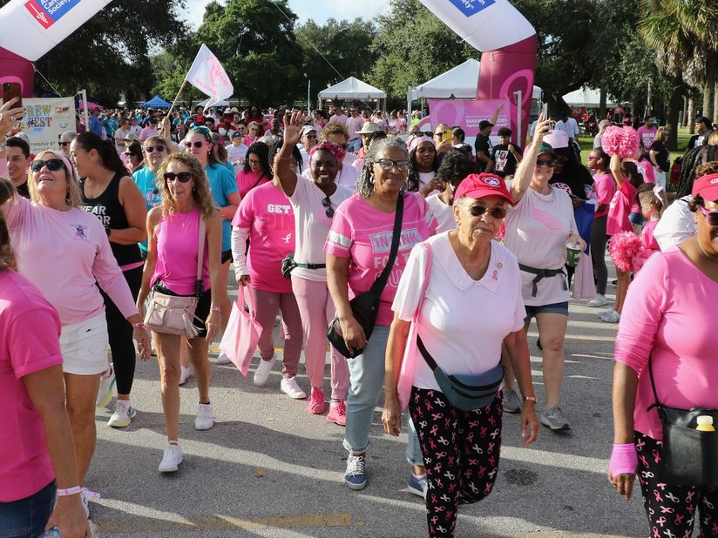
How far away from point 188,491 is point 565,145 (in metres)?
3.31

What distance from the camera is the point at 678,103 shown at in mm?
34997

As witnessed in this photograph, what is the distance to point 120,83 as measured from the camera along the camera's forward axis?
35.5 meters

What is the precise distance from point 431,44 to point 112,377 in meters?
33.7

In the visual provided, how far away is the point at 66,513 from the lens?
2.32m

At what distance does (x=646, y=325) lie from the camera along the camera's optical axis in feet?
9.10

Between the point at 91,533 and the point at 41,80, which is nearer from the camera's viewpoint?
the point at 91,533

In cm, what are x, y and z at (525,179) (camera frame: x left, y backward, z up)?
(-101, -475, 54)

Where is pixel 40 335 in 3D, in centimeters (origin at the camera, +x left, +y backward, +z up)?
(94, -222, -20)

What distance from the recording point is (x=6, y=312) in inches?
86.4

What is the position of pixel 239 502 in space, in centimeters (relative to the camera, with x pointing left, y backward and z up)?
(65, -417, -128)

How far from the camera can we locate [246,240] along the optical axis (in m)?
5.83

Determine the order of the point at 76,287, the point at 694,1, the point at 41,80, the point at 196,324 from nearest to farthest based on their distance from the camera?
1. the point at 76,287
2. the point at 196,324
3. the point at 694,1
4. the point at 41,80

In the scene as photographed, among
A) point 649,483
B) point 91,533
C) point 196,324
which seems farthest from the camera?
point 196,324

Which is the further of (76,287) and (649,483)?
(76,287)

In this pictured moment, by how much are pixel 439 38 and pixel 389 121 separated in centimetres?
1307

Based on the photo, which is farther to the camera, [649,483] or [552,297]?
[552,297]

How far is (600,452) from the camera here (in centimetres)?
487

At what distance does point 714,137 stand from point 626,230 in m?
3.29

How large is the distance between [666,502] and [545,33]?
123 feet

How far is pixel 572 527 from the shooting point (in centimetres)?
395

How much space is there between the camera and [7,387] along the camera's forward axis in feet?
7.34

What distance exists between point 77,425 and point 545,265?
2969 millimetres
